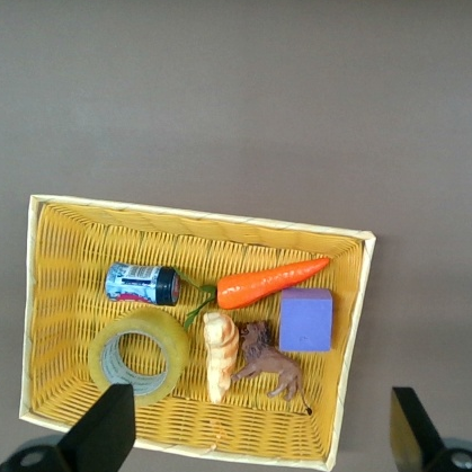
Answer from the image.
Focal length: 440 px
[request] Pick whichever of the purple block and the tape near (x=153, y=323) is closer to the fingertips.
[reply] the purple block
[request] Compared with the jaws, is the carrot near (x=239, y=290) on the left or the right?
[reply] left
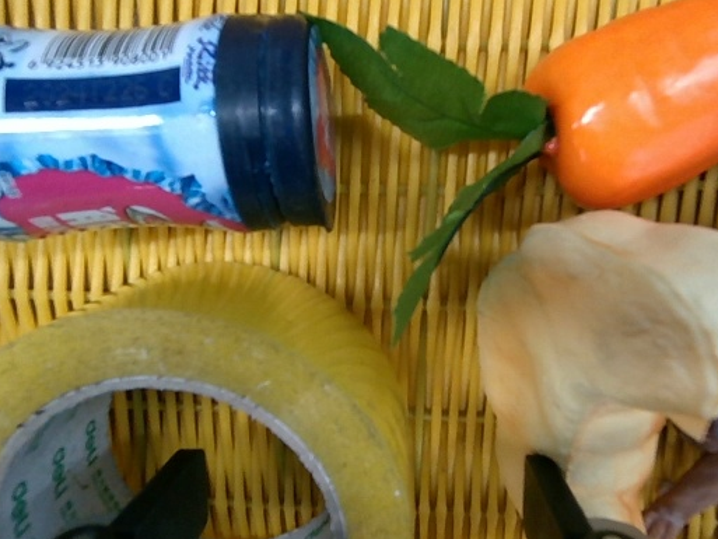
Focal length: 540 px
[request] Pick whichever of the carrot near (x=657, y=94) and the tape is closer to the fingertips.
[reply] the tape
